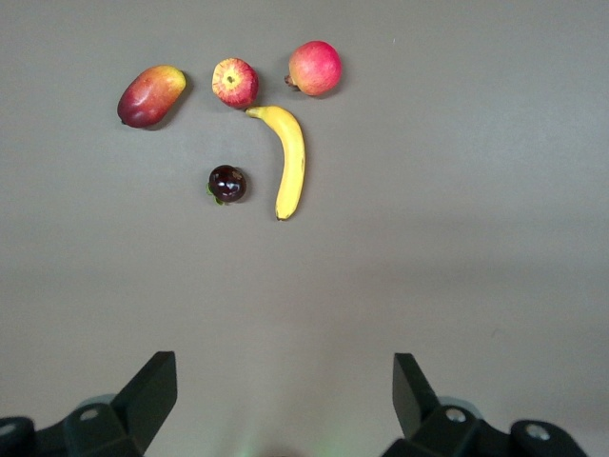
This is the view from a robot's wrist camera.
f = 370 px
Query: Between the point at (527, 427) and the point at (321, 254), how much farther out is the latter?
Result: The point at (321, 254) is more remote from the camera than the point at (527, 427) by 54.8cm.
Query: How far from the camera would you say the point at (458, 55) is?
Result: In this image, the depth of the point at (458, 55) is roughly 58.6cm.
Query: How far off is the point at (174, 97) from whoever took this picture?
Result: The z-distance from the camera to the point at (174, 97) is 58.6cm.
